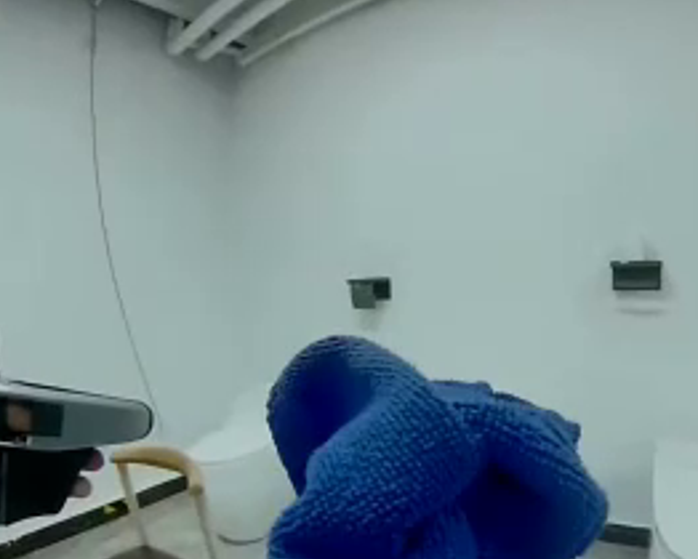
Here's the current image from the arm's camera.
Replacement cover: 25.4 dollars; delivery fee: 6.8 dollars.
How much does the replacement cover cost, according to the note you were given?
25.4 dollars
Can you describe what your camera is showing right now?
A bunched-up blue item fills the lower middle of the view, in front of a pale wall with two small dark fixtures on it. A wooden chair and white rounded furnishings are partly visible behind it, and a cable hangs down on the left. Part of a dark and silver device pokes in from the left edge, and pipes run along the ceiling.
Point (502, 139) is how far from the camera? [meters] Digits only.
1.49
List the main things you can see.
Blue fabric, wooden chair, hanging cable, wall fixtures, ceiling pipes
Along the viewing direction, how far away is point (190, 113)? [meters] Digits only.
2.43
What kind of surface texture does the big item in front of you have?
It has a bumpy, woven-looking texture.
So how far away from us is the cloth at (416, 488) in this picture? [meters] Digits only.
0.07
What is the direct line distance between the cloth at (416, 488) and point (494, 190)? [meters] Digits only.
1.59
